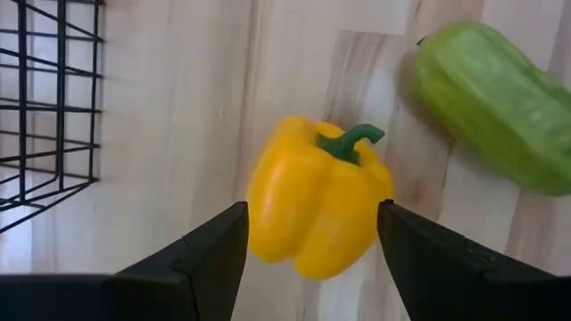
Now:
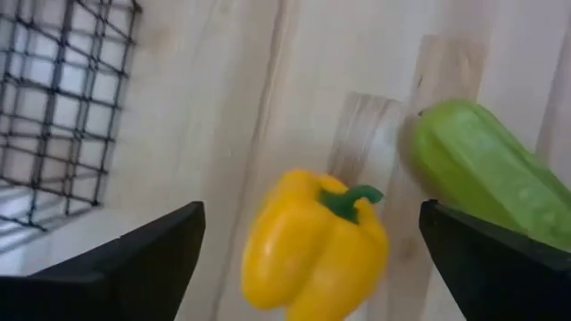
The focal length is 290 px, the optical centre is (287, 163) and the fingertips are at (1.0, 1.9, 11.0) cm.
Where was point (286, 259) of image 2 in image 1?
[288, 207]
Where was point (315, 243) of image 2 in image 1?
[317, 189]
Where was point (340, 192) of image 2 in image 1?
[339, 136]
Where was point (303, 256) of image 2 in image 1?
[305, 203]
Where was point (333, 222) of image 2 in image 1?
[333, 166]
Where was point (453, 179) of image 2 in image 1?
[459, 110]
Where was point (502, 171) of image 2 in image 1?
[512, 95]
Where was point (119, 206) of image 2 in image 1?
[117, 179]
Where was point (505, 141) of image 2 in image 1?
[515, 60]
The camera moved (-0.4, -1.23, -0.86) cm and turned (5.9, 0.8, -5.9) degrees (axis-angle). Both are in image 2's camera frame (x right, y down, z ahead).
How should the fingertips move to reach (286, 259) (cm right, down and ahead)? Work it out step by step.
In image 1: (288, 207)
Lens distortion: small
Without the rotation = (288, 207) rotated by (-5.9, -0.8, 5.9) degrees = (278, 238)
Disparity in y = 238 - 259 = -21 px
Pixels from centre = 238 - 163 = 75 px
Depth = (focal length × move down - pixels from centre × move ahead) / disparity = (290 × (-1.23) - 75 × (-0.86)) / (-21) = (-356.7 - (-64.5)) / (-21) = -292.2 / (-21) = 13.9 cm
Right of the camera = (x - centre x) × depth / focal length = (286 - 287) × 13.9 / 290 = 0.0 cm
Down from the camera = (y - centre y) × depth / focal length = (259 - 163) × 13.9 / 290 = 4.6 cm
Offset = (right, down, depth) - fingertips = (0.0, 4.6, 13.9) - (1.0, 1.9, 11.0) = (-1.0, 2.7, 2.9) cm
If I closed now, would that point be between the fingertips? no
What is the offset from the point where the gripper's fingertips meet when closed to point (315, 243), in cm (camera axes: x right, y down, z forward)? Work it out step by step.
In image 1: (317, 189)
Lens distortion: small
Without the rotation = (317, 189) rotated by (-5.9, -0.8, 5.9) degrees = (309, 222)
Disparity in y = 222 - 243 = -21 px
Pixels from centre = 222 - 163 = 59 px
Depth = (focal length × move down - pixels from centre × move ahead) / disparity = (290 × (-1.23) - 59 × (-0.86)) / (-21) = (-356.7 - (-50.74)) / (-21) = -305.96 / (-21) = 14.6 cm
Right of the camera = (x - centre x) × depth / focal length = (315 - 287) × 14.6 / 290 = 1.4 cm
Down from the camera = (y - centre y) × depth / focal length = (243 - 163) × 14.6 / 290 = 4.0 cm
Offset = (right, down, depth) - fingertips = (1.4, 4.0, 14.6) - (1.0, 1.9, 11.0) = (0.4, 2.1, 3.6) cm
If I closed now, would that point be between the fingertips? no
